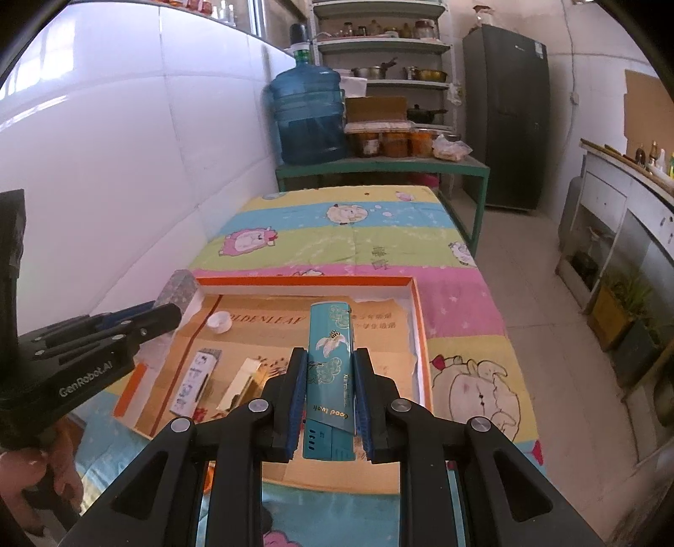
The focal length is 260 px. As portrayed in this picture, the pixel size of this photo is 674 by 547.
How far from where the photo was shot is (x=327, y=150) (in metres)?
0.862

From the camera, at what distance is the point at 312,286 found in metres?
0.319

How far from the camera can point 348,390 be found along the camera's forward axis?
0.359ft

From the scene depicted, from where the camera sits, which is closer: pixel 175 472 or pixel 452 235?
pixel 175 472

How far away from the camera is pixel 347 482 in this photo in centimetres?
16.0

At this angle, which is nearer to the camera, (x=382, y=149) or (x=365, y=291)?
(x=365, y=291)

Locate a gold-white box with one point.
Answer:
[240,383]

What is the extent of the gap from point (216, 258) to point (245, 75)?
0.624m

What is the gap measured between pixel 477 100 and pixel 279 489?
2159 millimetres

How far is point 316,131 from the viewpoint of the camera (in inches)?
32.98

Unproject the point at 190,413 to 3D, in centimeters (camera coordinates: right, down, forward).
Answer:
(-13.8, 12.3, 20.4)

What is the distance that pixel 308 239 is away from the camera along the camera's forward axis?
451 millimetres

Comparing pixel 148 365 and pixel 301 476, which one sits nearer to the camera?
pixel 148 365

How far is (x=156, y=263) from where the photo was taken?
368mm

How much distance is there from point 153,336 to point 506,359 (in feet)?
1.039

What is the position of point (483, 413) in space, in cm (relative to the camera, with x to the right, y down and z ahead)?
(13.7, 11.4, 18.7)

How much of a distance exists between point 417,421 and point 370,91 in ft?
7.406

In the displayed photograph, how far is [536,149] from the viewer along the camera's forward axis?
1280mm
